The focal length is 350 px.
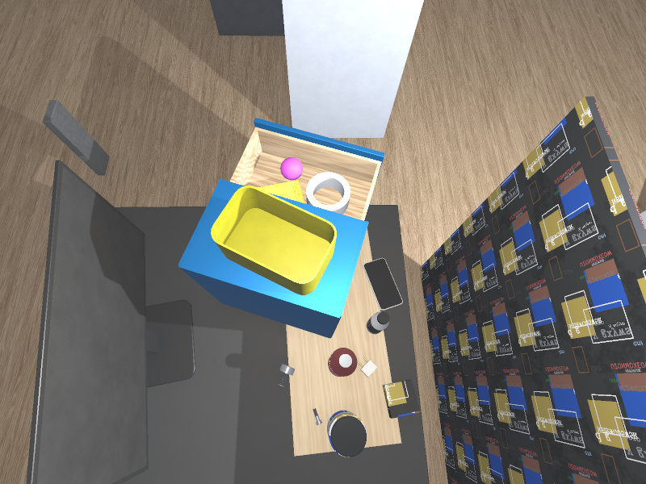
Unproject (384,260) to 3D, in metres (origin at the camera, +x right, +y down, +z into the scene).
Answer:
(0.190, 0.056, 1.082)

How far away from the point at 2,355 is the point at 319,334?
1668 mm

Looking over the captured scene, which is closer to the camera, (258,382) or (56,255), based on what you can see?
(56,255)

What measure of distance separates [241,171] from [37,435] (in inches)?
23.27

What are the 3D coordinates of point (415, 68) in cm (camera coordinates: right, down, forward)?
(63.0, -118.1, 239.7)

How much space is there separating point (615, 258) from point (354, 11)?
4.253ft

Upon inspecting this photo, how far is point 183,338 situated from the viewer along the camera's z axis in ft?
3.214

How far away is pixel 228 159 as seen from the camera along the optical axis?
2091 mm

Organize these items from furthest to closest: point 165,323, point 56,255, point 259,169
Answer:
point 165,323 → point 259,169 → point 56,255

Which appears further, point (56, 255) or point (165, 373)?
point (165, 373)

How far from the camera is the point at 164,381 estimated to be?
3.078 feet

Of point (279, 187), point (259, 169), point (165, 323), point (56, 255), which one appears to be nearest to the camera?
point (56, 255)

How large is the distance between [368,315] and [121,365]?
628 mm

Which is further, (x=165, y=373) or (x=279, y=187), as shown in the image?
(x=165, y=373)

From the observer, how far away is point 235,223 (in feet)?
2.344

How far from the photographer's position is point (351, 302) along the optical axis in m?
1.039

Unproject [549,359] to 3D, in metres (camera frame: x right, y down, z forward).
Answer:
(0.555, 0.288, 0.862)

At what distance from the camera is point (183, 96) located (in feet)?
7.396

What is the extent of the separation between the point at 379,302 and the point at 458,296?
20.43 inches

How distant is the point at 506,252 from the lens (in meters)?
1.045

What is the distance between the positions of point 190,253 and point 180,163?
1561 mm

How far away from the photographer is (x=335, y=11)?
1421 millimetres

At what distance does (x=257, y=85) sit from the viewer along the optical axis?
230.6 centimetres
